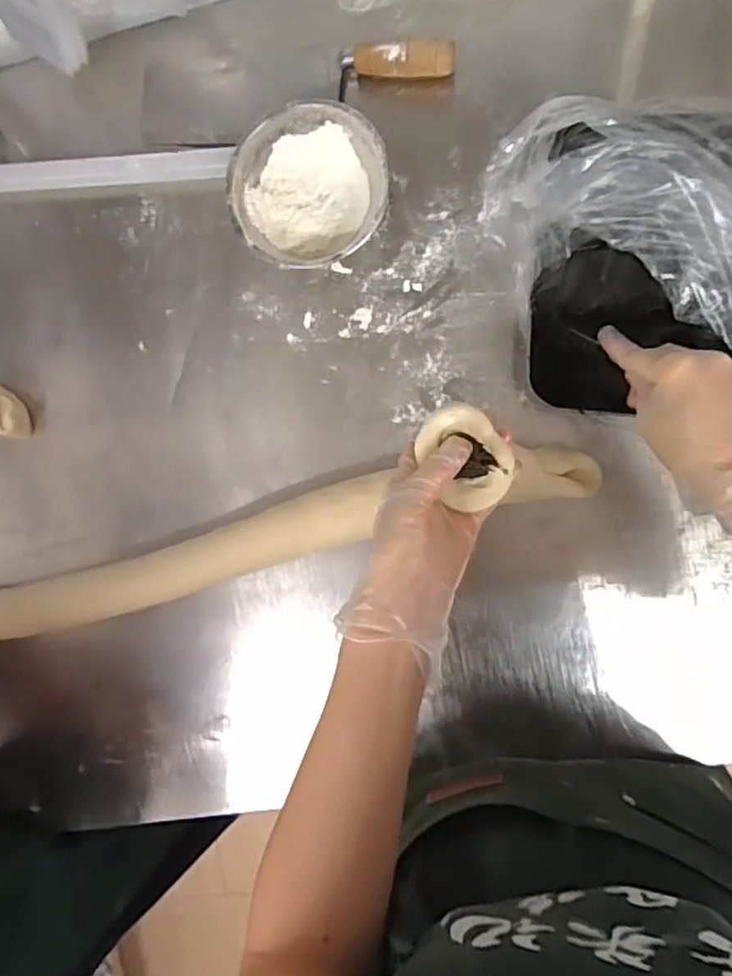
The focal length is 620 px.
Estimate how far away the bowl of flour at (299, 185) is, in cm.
57.9
